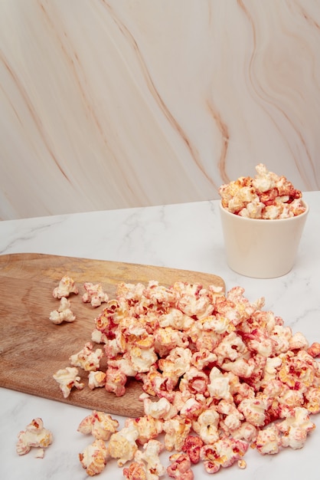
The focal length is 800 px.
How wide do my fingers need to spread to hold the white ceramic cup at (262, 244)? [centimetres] About 7.6 cm.
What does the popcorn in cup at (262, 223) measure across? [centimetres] About 8.3 cm.
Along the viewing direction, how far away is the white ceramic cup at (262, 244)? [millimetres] About 810 mm.
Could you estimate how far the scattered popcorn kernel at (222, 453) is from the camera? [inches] About 24.6 in.
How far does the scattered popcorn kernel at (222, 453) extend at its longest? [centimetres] About 3.7 cm.
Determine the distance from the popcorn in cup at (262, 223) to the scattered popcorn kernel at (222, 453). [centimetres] About 25.3 cm.
